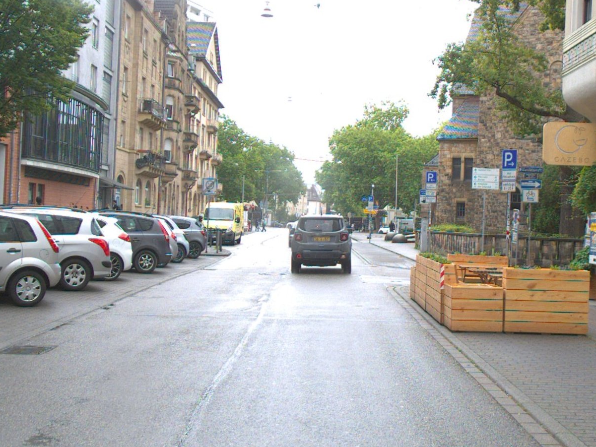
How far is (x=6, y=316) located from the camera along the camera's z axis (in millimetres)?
12182

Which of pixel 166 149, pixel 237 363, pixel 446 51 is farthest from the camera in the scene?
pixel 166 149

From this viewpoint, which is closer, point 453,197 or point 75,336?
point 75,336

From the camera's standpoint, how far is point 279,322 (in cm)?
1251

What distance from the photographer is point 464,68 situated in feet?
104

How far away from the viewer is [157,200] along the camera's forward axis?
229 feet

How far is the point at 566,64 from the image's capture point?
56.9ft

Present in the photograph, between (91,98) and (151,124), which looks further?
(151,124)

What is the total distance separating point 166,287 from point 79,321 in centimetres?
574

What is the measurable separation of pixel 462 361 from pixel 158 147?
203 feet

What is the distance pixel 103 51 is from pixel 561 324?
4424 cm

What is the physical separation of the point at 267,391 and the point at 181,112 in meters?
74.3

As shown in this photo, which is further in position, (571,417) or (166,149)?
(166,149)

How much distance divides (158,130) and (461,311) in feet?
184

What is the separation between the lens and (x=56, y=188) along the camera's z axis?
141ft

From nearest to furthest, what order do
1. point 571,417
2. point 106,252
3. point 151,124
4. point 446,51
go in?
point 571,417 < point 106,252 < point 446,51 < point 151,124

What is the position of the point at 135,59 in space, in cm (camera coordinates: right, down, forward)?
(-1177, -1135, 5850)

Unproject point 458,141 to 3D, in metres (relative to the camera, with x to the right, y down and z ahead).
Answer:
(10.57, -5.12, 52.29)

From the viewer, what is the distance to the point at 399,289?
18.4 metres

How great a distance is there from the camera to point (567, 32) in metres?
17.4

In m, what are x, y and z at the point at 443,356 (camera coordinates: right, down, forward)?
(1.71, 1.49, 9.38)

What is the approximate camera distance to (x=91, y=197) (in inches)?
1951

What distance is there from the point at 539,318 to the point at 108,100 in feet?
152
